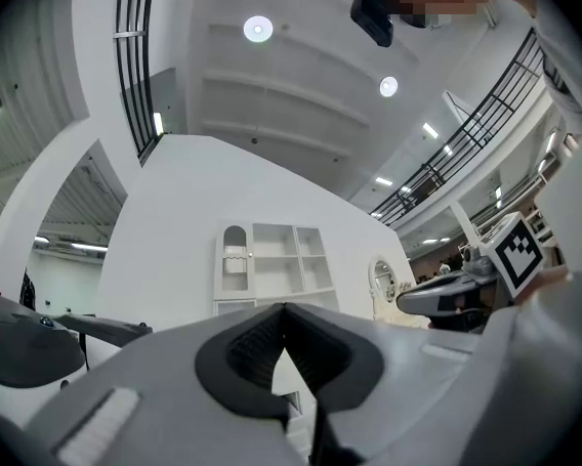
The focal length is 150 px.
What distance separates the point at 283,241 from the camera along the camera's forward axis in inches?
65.24

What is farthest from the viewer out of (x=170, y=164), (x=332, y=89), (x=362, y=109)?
(x=362, y=109)

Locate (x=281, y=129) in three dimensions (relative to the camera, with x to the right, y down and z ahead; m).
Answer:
(-0.299, -3.370, 4.450)

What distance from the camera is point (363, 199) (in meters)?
6.081

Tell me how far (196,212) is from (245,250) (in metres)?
0.751

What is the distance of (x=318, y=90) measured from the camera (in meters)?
3.463

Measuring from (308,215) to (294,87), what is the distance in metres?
4.113

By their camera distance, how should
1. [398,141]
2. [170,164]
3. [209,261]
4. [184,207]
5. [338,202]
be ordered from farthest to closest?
[398,141] → [338,202] → [170,164] → [184,207] → [209,261]

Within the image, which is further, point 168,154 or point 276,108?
point 276,108

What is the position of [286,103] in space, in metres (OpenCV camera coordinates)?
(-0.111, -3.827, 3.771)

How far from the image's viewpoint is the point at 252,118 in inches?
157.64

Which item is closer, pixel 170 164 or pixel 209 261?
pixel 209 261

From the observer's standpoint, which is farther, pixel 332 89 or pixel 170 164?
pixel 332 89

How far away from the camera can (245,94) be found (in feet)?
11.056

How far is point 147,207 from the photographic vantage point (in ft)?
4.069

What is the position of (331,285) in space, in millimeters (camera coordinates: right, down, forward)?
(365, 471, 1336)

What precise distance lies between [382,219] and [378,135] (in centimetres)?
306.0

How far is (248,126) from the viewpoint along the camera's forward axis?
4.191 m

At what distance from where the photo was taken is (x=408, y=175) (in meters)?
5.219

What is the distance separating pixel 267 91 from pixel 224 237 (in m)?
4.604

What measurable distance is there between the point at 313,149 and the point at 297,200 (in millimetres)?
4046

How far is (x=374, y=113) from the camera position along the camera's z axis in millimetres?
3856

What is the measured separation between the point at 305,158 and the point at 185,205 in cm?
494.1
